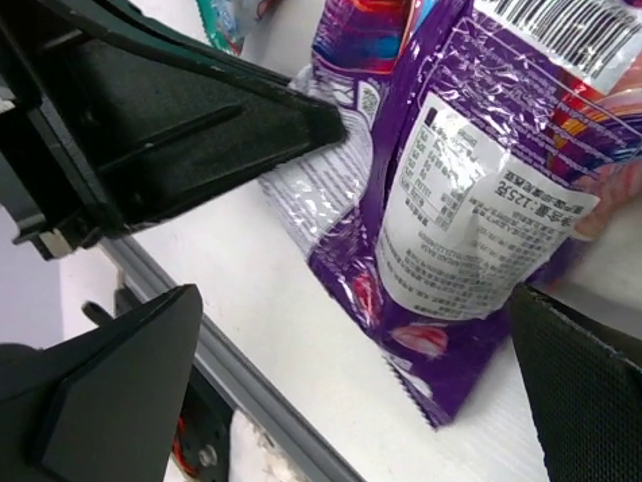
What's the camera's distance to the spot at (293, 293)?
1) 27.3 centimeters
2) 47.1 centimeters
3) 9.2 centimeters
4) 15.8 centimeters
1) 27.3 centimeters
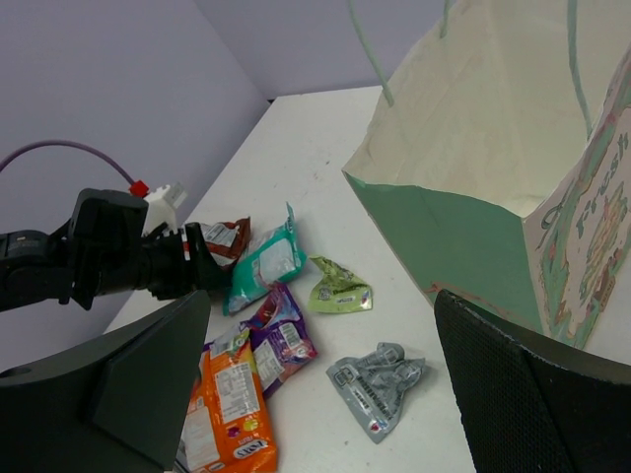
What's the camera's distance to the spot at (494, 279)?
1) 10.2 centimeters
2) 4.7 centimeters
3) 48.3 centimeters
4) 22.2 centimeters
4) 22.2 centimeters
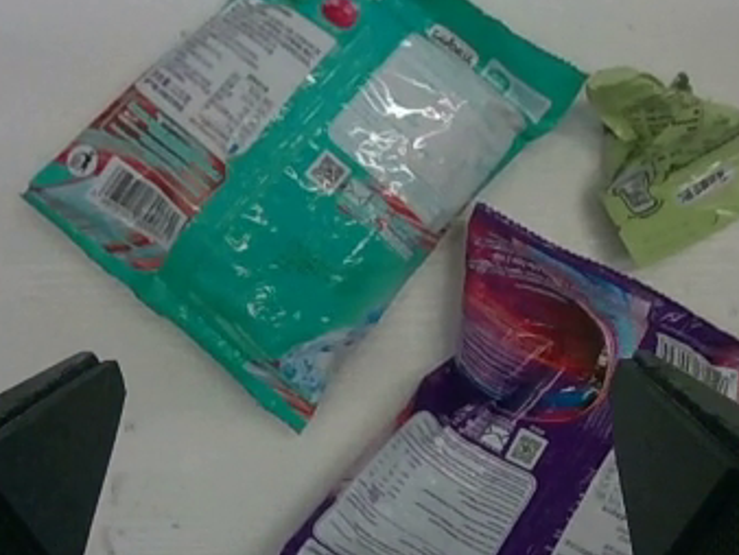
What's the camera's distance to the spot at (552, 110)?
1) 32.1 centimeters
2) 21.5 centimeters
1) 32.1 centimeters
